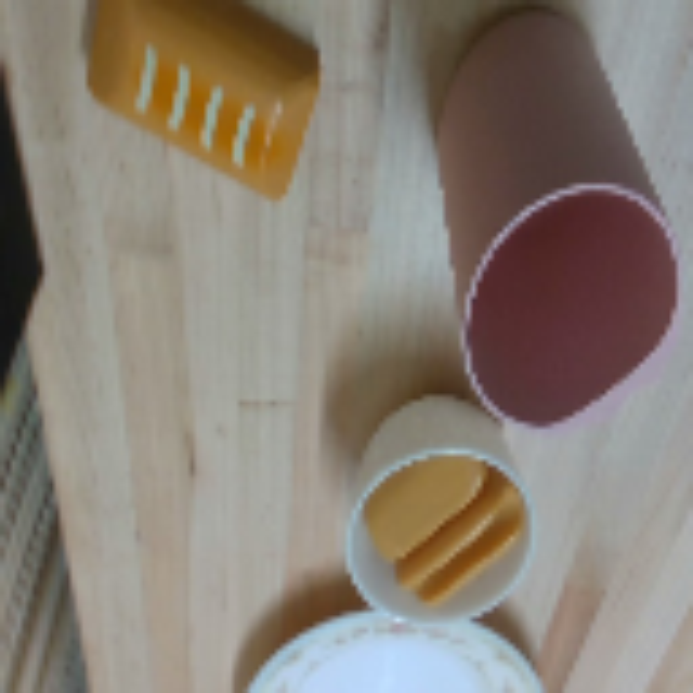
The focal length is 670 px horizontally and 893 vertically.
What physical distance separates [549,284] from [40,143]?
0.24 meters

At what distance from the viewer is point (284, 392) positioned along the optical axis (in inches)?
15.38

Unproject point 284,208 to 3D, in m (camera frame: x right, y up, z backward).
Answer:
(-0.032, 0.051, -0.336)

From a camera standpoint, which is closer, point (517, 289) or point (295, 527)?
point (517, 289)

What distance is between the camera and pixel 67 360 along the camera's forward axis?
0.38 metres

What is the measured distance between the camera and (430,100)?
1.001 ft

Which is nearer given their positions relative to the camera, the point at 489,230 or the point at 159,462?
the point at 489,230

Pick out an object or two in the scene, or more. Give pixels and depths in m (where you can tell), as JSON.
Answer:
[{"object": "cup", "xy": [565, 251]}, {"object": "bread", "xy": [203, 89], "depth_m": 0.282}]

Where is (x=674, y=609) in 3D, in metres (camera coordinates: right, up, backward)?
(0.229, -0.139, -0.474)

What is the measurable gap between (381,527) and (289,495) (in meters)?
0.07

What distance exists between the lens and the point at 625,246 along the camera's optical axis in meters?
0.26

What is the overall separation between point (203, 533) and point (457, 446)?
0.626 ft

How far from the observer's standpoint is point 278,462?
0.42 metres

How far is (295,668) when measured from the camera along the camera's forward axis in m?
0.48

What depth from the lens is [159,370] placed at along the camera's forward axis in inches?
15.13

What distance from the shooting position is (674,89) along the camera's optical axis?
0.30 meters

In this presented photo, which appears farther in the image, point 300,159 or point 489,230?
point 300,159

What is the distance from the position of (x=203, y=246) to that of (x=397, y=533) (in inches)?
6.56
